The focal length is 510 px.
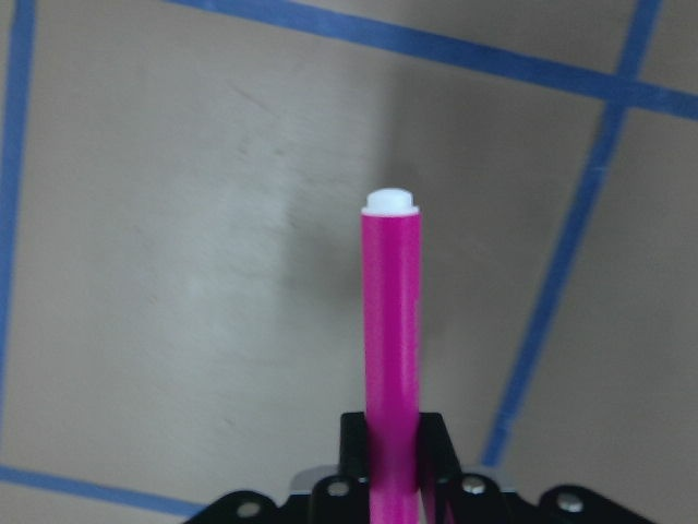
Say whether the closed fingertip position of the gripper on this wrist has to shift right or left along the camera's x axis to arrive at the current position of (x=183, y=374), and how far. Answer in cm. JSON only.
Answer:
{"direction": "left", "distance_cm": 9.4}

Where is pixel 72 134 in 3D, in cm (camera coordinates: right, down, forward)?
(-12.2, -5.6, 22.0)

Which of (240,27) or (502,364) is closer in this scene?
(240,27)

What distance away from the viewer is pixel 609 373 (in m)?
0.237

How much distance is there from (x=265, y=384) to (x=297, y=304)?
45mm

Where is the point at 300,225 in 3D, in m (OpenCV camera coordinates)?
(-0.023, -0.017, 0.227)

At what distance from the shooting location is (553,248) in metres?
0.224

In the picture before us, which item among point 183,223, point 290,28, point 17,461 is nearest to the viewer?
point 290,28

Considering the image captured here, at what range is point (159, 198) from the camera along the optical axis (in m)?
0.226

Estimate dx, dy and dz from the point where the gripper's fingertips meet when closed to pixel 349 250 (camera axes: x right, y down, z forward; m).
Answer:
(-0.013, -0.064, 0.069)

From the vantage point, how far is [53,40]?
0.211 metres

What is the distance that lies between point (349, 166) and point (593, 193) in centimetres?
10.6

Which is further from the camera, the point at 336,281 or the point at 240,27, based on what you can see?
the point at 336,281

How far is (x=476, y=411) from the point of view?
9.66 inches

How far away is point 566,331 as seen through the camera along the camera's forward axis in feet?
0.764

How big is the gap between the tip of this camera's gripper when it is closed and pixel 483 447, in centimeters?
10.7

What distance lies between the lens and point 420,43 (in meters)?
0.206

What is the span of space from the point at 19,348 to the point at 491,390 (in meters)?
0.231

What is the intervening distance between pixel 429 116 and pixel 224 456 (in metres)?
0.192

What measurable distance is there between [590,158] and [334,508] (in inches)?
7.01

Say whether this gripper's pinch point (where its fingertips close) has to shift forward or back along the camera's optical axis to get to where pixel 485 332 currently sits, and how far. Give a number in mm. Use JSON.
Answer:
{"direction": "forward", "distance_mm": 75}

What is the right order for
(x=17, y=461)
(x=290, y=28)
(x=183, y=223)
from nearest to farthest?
(x=290, y=28), (x=183, y=223), (x=17, y=461)

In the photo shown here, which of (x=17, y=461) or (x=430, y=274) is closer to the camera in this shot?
(x=430, y=274)

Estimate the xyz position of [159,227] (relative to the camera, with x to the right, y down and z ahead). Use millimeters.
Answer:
(-87, -17, 229)

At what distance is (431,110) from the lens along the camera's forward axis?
212 millimetres

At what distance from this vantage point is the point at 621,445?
24.6cm

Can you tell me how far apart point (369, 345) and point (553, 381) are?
0.134 metres
